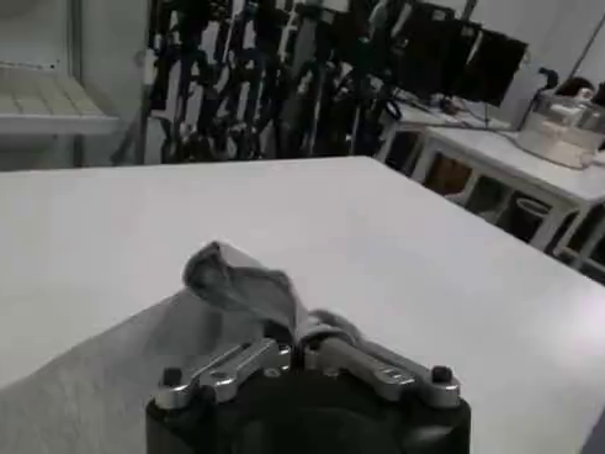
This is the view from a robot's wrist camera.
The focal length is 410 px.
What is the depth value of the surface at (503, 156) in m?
1.49 m.
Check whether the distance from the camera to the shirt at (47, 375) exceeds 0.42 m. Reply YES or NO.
NO.
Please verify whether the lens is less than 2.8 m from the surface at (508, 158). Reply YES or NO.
YES.
